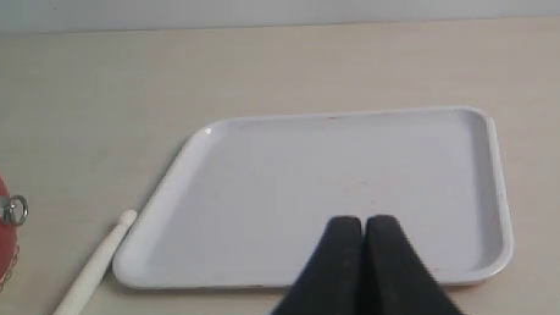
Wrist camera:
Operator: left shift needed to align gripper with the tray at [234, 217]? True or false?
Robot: true
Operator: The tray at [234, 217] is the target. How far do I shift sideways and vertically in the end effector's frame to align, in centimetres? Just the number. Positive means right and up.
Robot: [-8.8, -16.4]
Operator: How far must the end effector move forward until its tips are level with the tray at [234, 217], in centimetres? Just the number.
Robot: 27.8
